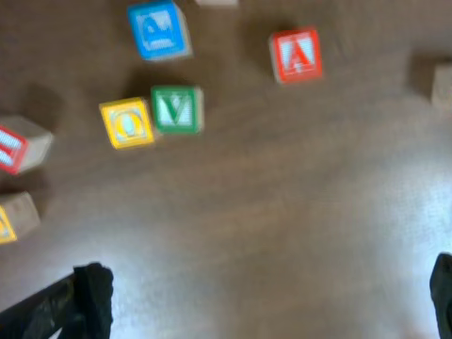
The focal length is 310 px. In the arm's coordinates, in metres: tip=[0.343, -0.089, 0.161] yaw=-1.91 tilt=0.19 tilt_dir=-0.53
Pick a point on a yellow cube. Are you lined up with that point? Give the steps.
Yellow cube: pixel (124, 113)
Spot straight below the gripper: (253, 157)
Offset right in the image: about -0.091 m
Offset up in the image: about 0.039 m
Image right, in the arm's axes = (cos(yaw), sin(yaw)) = (cos(-1.91), sin(-1.91)) = (-0.333, -0.943)
Image up, in the arm's axes = (-sin(yaw), cos(yaw)) = (0.943, -0.333)
Move = offset right * image right + offset up * image up = -0.091 * (-0.333, -0.943) + 0.039 * (0.943, -0.333) = (0.067, 0.073) m
Goal = tip + move = (0.343, -0.089) + (0.067, 0.073) = (0.410, -0.016) m
Length of the move = sqrt(0.067^2 + 0.073^2) = 0.099 m
Lined up (within 0.02 m)? 0.099 >= 0.02, so no
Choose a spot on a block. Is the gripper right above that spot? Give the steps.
Block: pixel (3, 219)
Spot straight below the gripper: (253, 157)
Offset right in the image: about -0.193 m
Offset up in the image: about -0.043 m
Image right, in the arm's axes = (cos(yaw), sin(yaw)) = (cos(-1.91), sin(-1.91)) = (-0.333, -0.943)
Image up, in the arm's axes = (-sin(yaw), cos(yaw)) = (0.943, -0.333)
Move = offset right * image right + offset up * image up = -0.193 * (-0.333, -0.943) + (-0.043) * (0.943, -0.333) = (0.024, 0.196) m
Goal = tip + move = (0.343, -0.089) + (0.024, 0.196) = (0.367, 0.107) m
Length of the move = sqrt(0.024^2 + 0.196^2) = 0.197 m
Lined up (within 0.02 m)? 0.197 >= 0.02, so no
